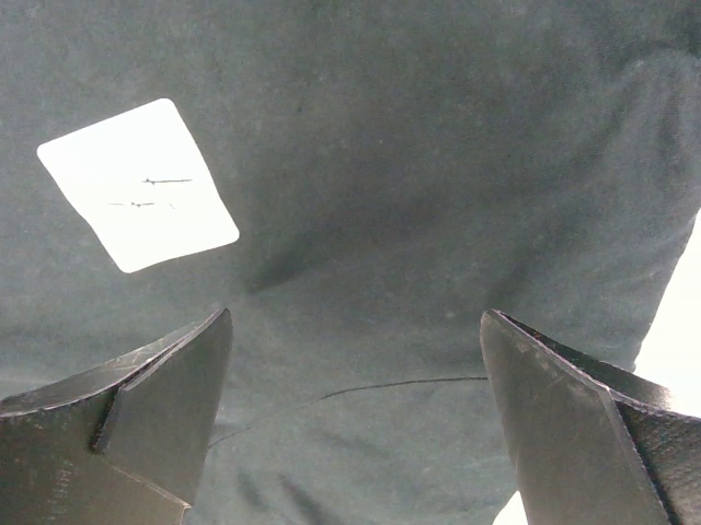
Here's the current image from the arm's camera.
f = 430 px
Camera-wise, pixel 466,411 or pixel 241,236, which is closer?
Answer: Pixel 241,236 sits closer.
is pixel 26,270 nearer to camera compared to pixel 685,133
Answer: no
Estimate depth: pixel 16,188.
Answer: Around 14.5 cm.
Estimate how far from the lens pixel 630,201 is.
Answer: Roughly 13.7 cm from the viewpoint.
